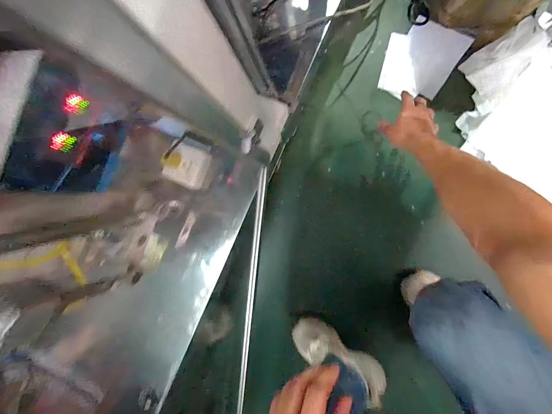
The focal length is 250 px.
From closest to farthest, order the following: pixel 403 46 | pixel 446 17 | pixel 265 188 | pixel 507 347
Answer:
pixel 507 347 → pixel 265 188 → pixel 446 17 → pixel 403 46

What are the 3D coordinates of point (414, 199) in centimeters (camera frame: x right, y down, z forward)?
(39.7, -2.1, 72.0)

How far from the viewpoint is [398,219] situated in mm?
735

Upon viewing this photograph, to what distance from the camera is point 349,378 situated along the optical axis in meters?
0.596

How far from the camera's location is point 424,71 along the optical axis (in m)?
0.689

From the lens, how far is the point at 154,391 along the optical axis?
26.32 inches

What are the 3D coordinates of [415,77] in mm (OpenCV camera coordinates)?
(387, -361, 697)

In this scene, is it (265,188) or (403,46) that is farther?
(403,46)

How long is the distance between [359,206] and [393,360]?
0.432 m

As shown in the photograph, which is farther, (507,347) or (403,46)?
(403,46)

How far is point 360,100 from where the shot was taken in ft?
2.420

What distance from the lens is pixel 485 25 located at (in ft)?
1.962

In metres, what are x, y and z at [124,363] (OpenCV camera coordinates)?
(-0.424, 0.437, 0.703)

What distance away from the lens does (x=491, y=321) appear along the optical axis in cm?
30.8

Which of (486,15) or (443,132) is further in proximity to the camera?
(443,132)

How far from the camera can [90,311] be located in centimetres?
78.4

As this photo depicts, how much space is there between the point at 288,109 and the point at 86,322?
0.864 m

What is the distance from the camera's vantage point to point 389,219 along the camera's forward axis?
74.3 centimetres

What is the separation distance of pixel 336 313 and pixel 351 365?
0.487 ft

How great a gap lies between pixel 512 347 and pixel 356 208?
1.664ft

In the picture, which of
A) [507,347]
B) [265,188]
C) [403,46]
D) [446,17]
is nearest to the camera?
[507,347]

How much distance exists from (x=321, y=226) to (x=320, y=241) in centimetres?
4.8

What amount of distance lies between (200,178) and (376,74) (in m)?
0.581
